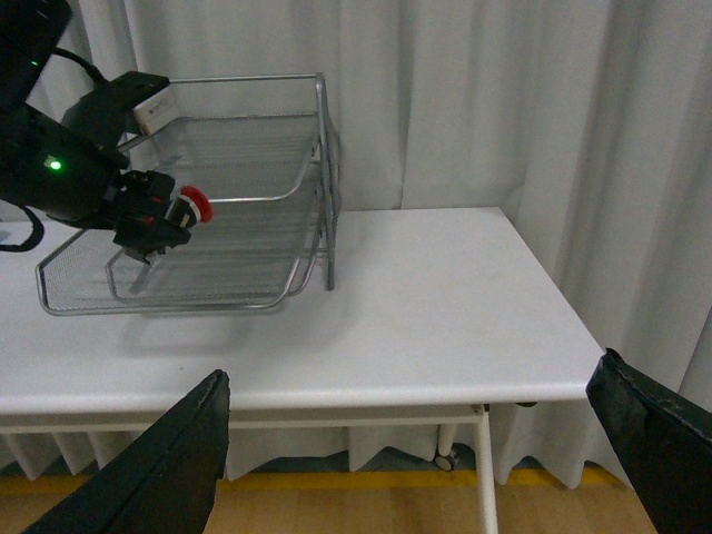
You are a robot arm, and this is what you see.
In the pointing direction, the distance still to close between the jaws and the small green indicator light at 53,167 is 20.4 cm.
To grasp the small green indicator light at 53,167, the jaws have to slide left.
